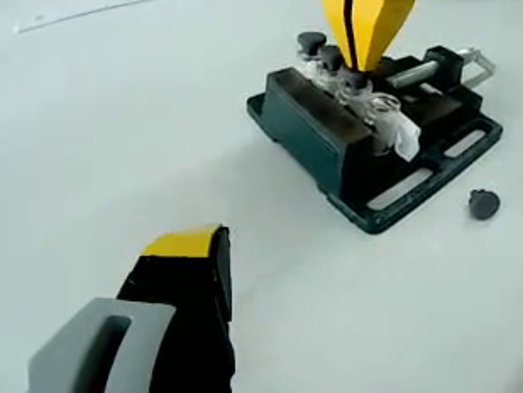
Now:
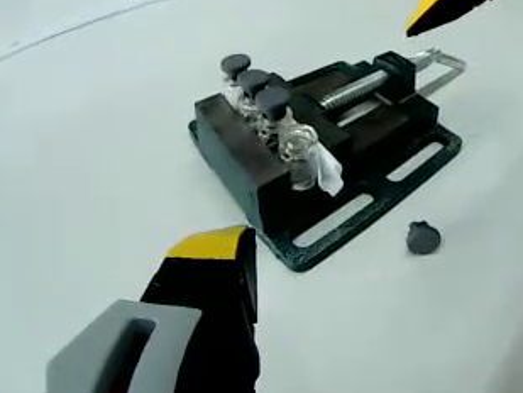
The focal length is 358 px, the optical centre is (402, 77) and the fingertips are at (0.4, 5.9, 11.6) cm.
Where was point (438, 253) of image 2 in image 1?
[496, 220]
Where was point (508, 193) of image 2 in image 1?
out of view
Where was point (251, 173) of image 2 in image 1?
[338, 133]
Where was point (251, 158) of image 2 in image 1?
[335, 121]
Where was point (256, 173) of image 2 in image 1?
[343, 133]
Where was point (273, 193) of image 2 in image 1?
[356, 155]
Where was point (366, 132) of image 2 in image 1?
[427, 111]
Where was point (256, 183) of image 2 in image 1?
[344, 142]
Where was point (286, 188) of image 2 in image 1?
[366, 152]
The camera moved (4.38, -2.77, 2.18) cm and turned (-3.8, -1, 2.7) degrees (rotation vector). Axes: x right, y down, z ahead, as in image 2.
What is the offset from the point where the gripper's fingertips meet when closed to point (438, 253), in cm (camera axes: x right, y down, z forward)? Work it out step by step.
Match in image 1: (496, 220)
Lens distortion: too large to triangulate
Depth ≈ 18.1 cm
Right of the camera ≈ 2.0 cm
Down from the camera ≈ 9.7 cm
Offset = (right, down, depth) − fingertips = (2.0, 9.7, 18.1) − (0.4, 5.9, 11.6) = (1.6, 3.8, 6.5) cm
Is that point where the fingertips would close? no
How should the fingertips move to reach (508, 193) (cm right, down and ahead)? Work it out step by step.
Match in image 1: out of view, so can't triangulate
Depth ≈ 22.6 cm
Right of the camera ≈ 7.2 cm
Down from the camera ≈ 7.9 cm
Offset = (right, down, depth) − fingertips = (7.2, 7.9, 22.6) − (0.4, 5.9, 11.6) = (6.8, 2.0, 11.0) cm
Is that point where the fingertips would close? no
